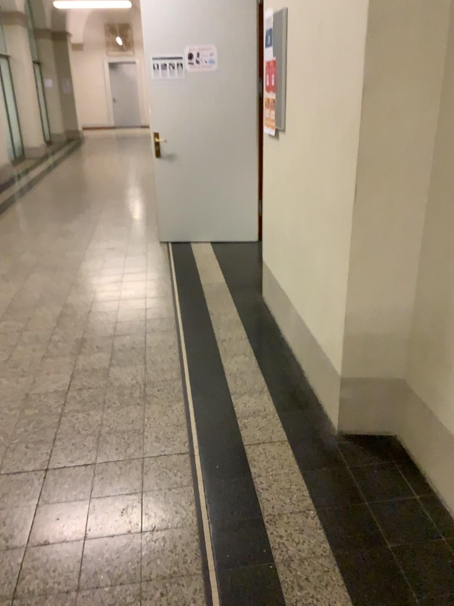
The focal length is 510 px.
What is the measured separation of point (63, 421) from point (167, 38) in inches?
142

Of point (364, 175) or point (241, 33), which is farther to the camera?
point (241, 33)

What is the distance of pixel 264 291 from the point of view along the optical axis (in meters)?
3.71

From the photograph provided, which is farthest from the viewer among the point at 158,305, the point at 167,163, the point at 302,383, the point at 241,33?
the point at 167,163

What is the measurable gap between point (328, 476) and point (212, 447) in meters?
0.52

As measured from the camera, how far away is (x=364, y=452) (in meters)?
2.19

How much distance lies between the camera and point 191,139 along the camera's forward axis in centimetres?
484

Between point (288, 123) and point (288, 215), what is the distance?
1.63ft

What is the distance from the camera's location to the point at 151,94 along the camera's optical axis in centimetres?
470

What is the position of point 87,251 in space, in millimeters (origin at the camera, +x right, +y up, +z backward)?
(-1338, 438, -4887)

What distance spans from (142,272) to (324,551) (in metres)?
3.05

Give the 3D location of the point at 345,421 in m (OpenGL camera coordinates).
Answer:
(0.54, -0.57, -2.30)

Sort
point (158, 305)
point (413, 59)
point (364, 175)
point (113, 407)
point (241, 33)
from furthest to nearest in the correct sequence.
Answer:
point (241, 33) → point (158, 305) → point (113, 407) → point (364, 175) → point (413, 59)

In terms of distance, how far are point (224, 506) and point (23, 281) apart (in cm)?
301

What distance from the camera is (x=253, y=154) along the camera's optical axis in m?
4.78

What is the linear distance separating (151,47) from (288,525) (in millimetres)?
4241

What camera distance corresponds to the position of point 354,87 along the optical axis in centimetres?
182

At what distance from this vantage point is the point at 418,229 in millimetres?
1938

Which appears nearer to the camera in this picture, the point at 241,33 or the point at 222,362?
the point at 222,362

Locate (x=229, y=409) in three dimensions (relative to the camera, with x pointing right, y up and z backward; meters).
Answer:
(0.02, -0.56, -2.51)

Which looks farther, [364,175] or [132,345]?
[132,345]

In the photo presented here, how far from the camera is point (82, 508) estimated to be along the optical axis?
1.93m

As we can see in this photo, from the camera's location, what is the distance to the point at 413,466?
6.86ft
